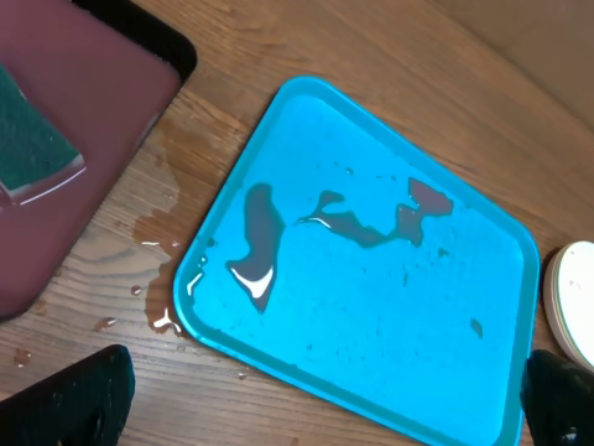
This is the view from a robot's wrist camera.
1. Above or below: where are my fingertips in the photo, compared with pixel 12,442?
The fingertips appear above pixel 12,442 in the photo.
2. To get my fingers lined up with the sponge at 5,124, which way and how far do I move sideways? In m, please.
Maybe 0.227 m left.
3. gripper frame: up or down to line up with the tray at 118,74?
The gripper should go up.
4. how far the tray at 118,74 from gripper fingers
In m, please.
approx 0.358 m
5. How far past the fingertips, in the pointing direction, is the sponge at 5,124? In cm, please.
About 21.1 cm.
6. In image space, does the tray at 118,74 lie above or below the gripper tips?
The tray at 118,74 appears above the gripper tips in the picture.
